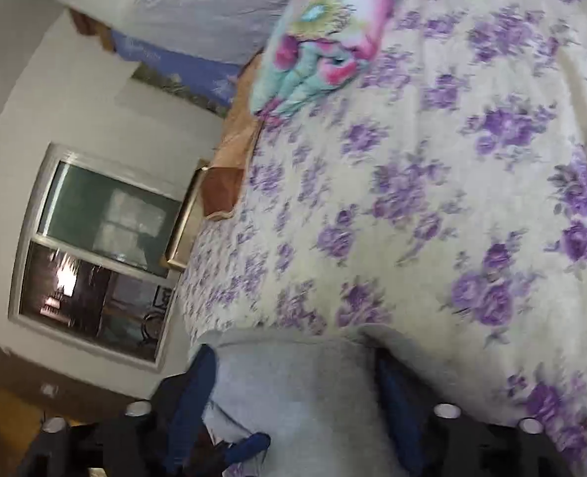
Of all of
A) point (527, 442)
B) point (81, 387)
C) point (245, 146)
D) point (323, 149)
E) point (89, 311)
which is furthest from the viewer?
point (89, 311)

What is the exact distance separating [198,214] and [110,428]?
5.720 ft

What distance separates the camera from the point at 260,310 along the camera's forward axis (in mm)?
374

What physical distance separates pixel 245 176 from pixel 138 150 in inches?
48.16

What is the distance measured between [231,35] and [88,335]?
2.007 m

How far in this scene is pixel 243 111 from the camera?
0.792 metres

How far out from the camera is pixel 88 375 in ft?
5.008

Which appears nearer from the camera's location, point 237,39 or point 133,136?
point 237,39

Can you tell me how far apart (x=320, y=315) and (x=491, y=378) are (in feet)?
0.537

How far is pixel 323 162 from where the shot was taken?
0.353 metres

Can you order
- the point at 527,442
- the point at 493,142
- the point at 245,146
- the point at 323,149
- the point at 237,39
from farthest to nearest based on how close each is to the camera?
1. the point at 237,39
2. the point at 245,146
3. the point at 323,149
4. the point at 493,142
5. the point at 527,442

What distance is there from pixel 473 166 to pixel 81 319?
2.274 m

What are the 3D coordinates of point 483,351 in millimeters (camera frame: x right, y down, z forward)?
(95, 53, 122)

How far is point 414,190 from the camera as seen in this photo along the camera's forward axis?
0.215 meters

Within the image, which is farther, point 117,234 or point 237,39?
point 117,234

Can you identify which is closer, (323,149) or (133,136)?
(323,149)

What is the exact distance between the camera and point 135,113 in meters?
1.533

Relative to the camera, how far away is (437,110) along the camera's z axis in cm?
21.5

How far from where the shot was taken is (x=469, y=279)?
148mm

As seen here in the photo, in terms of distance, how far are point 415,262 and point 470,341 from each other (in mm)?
70

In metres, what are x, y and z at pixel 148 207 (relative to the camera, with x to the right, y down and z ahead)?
(-0.879, -0.206, 1.707)

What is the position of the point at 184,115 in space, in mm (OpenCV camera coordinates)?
(-651, -758, 1652)

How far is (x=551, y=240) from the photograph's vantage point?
0.108 meters
